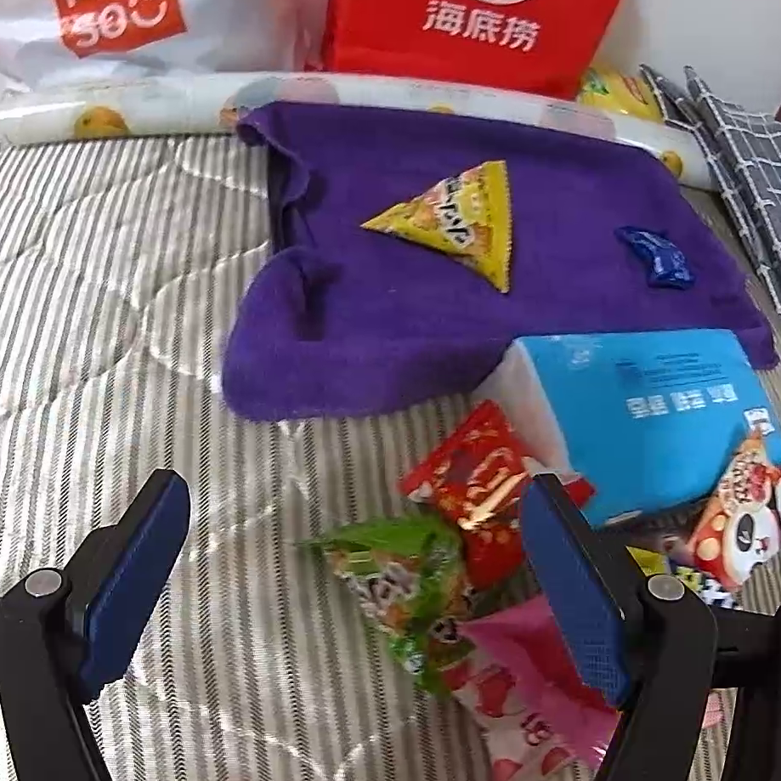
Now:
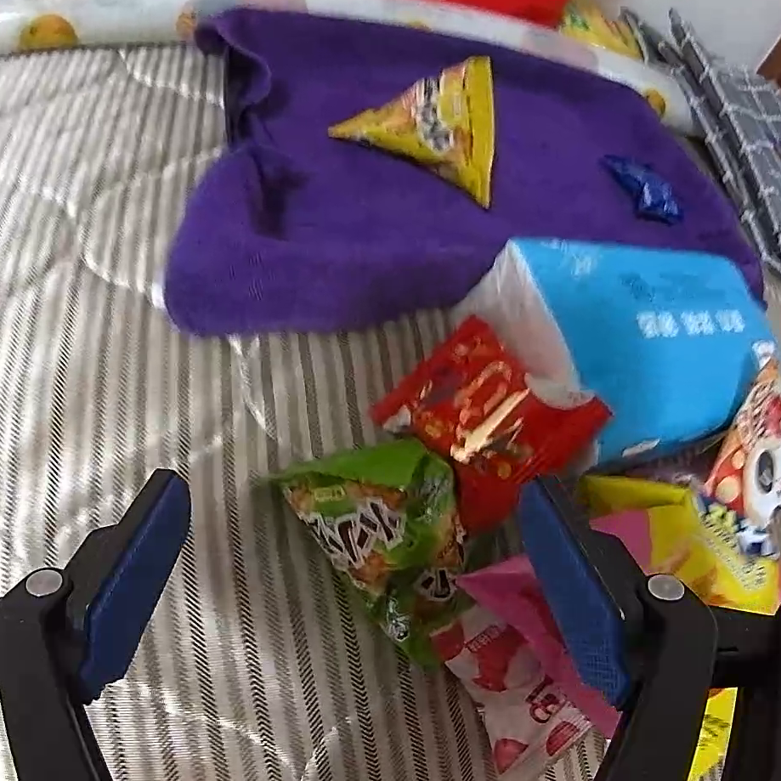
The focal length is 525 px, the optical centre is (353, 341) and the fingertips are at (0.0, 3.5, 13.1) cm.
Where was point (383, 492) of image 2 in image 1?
[401, 557]
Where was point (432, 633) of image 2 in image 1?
[442, 669]
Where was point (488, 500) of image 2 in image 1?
[490, 562]
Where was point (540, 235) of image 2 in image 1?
[546, 328]
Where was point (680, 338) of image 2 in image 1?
[670, 415]
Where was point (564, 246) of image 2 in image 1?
[566, 339]
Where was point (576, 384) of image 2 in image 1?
[567, 467]
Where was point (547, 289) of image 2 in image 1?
[547, 382]
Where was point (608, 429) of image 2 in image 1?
[593, 504]
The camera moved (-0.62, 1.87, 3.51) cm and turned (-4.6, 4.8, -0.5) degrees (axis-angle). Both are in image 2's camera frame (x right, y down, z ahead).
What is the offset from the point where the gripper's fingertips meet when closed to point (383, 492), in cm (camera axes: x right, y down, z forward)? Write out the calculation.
Match in image 1: (401, 557)
Lens distortion: too large to triangulate
Estimated depth ≈ 13.9 cm
Right of the camera = (x - centre x) * depth / focal length = (383 - 353) * 13.9 / 525 = 0.8 cm
Down from the camera = (y - centre y) * depth / focal length = (492 - 341) * 13.9 / 525 = 4.0 cm
Offset = (right, down, depth) - fingertips = (0.8, 4.0, 13.9) - (0.0, 3.5, 13.1) = (0.8, 0.5, 0.8) cm
Between the fingers? maybe
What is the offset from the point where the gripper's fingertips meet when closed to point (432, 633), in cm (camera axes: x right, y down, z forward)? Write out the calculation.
Match in image 1: (442, 669)
Lens distortion: too large to triangulate
Estimated depth ≈ 14.1 cm
Right of the camera ≈ 2.4 cm
Down from the camera ≈ 8.9 cm
Offset = (right, down, depth) - fingertips = (2.4, 8.9, 14.1) - (0.0, 3.5, 13.1) = (2.4, 5.4, 1.0) cm
Between the fingers? no
